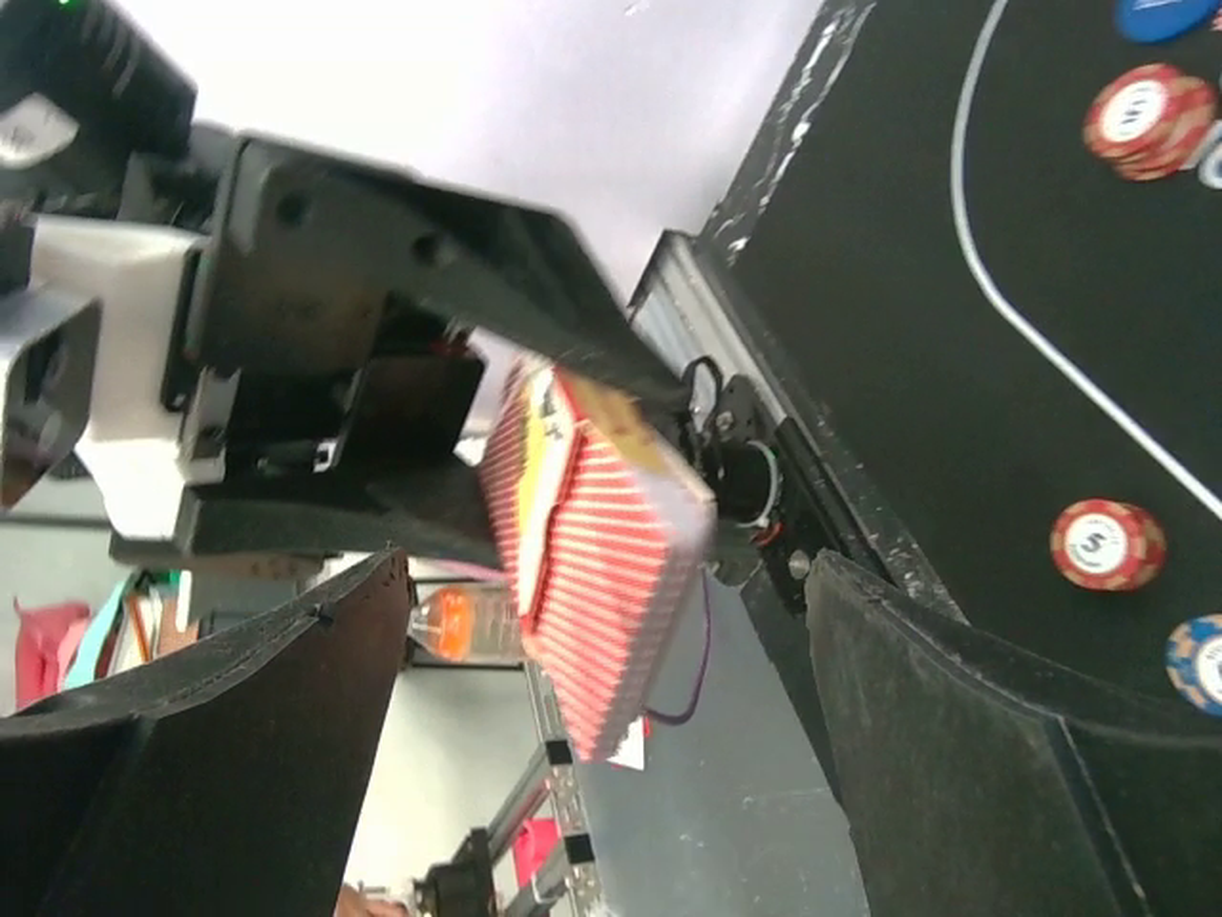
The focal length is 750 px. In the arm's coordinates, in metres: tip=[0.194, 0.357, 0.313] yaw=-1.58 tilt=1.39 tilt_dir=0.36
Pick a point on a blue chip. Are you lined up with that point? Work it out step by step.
Blue chip: at (1194, 644)
Where the gripper would land if lowered straight down: (629, 567)
Offset right in the picture ~ -0.033 m (as if seen from straight overhead; perspective puts the point's pixel right of the landing spot)
Offset up in the picture ~ -0.005 m
Picture right, in the arm's axes = (cos(yaw), sin(yaw)) = (cos(-1.58), sin(-1.58)) = (-0.009, -1.000)
Picture up, in the arm's axes = (-sin(yaw), cos(yaw)) = (1.000, -0.009)
Move = offset right * picture right + offset up * picture up = -0.033 * (-0.009, -1.000) + (-0.005) * (1.000, -0.009) = (-0.005, 0.033) m
New position = tip + move = (0.194, 0.357) + (-0.005, 0.033) = (0.189, 0.390) m
Length of the move = sqrt((-0.005)**2 + 0.033**2) = 0.033 m
Lined up (within 0.02 m)? 0.033 >= 0.02, so no
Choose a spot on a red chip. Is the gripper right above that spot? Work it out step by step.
Red chip: at (1110, 545)
Where the gripper would land if lowered straight down: (629, 567)
Offset right in the picture ~ -0.057 m (as if seen from straight overhead; perspective puts the point's pixel right of the landing spot)
Offset up in the picture ~ 0.038 m
Picture right, in the arm's axes = (cos(yaw), sin(yaw)) = (cos(-1.58), sin(-1.58)) = (-0.009, -1.000)
Picture up, in the arm's axes = (-sin(yaw), cos(yaw)) = (1.000, -0.009)
Move = offset right * picture right + offset up * picture up = -0.057 * (-0.009, -1.000) + 0.038 * (1.000, -0.009) = (0.039, 0.057) m
New position = tip + move = (0.194, 0.357) + (0.039, 0.057) = (0.233, 0.414) m
Length of the move = sqrt(0.039**2 + 0.057**2) = 0.069 m
Lined up (within 0.02 m)? 0.069 >= 0.02, so no
